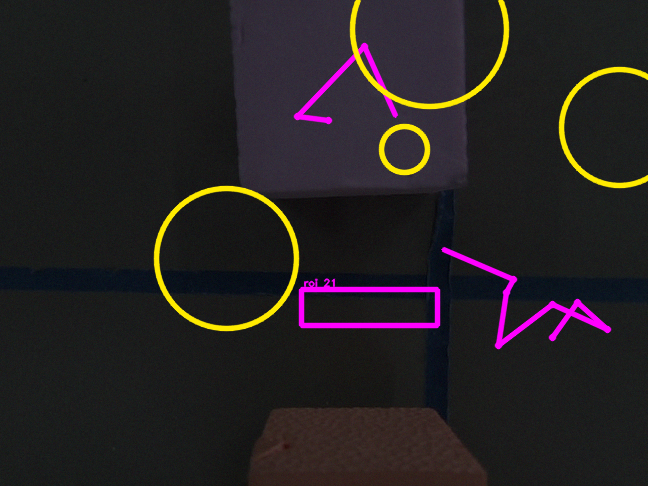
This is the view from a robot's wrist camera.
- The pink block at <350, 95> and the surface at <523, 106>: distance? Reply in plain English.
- About 9.1 cm apart.
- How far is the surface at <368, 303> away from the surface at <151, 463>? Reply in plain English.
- Straight line: 11.2 cm.
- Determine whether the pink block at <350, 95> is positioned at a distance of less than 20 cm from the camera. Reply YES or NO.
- YES.
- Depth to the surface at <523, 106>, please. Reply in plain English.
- It's 18.1 cm away.
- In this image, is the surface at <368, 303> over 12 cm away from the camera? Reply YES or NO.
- YES.
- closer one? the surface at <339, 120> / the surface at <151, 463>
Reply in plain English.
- The surface at <339, 120> is nearer.
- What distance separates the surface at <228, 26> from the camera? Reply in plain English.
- 18.2 cm, roughly.
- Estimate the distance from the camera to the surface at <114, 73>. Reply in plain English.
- Its depth is about 18.5 cm.
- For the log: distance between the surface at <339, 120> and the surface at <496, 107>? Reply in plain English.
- I get 8.7 cm.
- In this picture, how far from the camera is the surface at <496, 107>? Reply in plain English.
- Estimated at 18.1 cm.
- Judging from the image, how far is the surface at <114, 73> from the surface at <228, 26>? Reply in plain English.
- It's about 4.9 cm.
